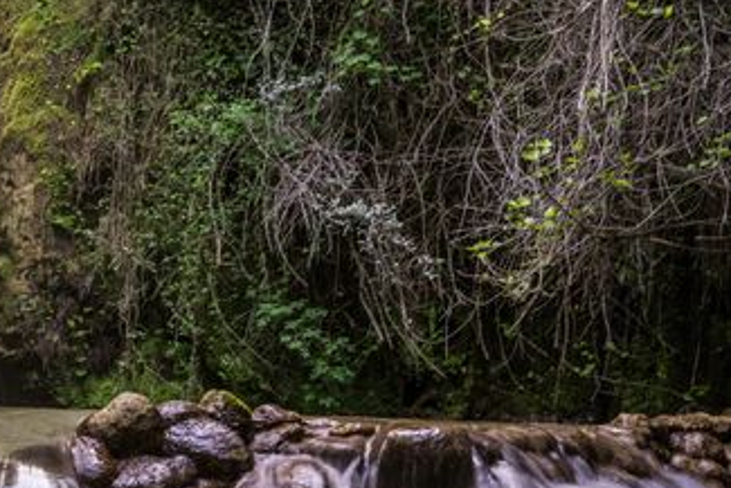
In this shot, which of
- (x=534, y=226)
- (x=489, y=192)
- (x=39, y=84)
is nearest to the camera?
(x=534, y=226)

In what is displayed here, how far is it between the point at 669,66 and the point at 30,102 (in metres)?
4.91

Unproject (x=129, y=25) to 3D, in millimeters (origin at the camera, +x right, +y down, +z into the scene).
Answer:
(-1888, -1749, 8203)

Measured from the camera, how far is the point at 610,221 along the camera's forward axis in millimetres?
6523

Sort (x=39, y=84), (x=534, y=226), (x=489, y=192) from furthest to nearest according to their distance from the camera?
(x=39, y=84)
(x=489, y=192)
(x=534, y=226)

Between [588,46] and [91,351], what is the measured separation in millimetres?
4118

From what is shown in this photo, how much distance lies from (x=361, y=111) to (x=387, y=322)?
1529 mm

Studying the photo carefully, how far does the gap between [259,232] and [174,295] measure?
776mm

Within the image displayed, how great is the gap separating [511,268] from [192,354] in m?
2.28

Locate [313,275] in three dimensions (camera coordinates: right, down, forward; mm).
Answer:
(-379, 226, 7605)

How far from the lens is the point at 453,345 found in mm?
7551

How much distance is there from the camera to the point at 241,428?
5.16 meters

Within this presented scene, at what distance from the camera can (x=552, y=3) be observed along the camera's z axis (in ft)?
22.4

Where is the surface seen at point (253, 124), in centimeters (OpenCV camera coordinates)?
(-81, -85, 746)

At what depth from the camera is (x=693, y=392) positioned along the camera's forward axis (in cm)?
740

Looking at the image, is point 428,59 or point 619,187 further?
point 428,59

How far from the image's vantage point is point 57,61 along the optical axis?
830 centimetres

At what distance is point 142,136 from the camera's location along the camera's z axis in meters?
7.91

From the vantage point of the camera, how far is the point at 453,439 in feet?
17.4

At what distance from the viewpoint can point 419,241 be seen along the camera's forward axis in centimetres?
742

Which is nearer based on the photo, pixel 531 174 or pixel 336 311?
pixel 531 174

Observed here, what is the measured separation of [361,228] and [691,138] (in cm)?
216

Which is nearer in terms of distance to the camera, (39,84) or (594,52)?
(594,52)
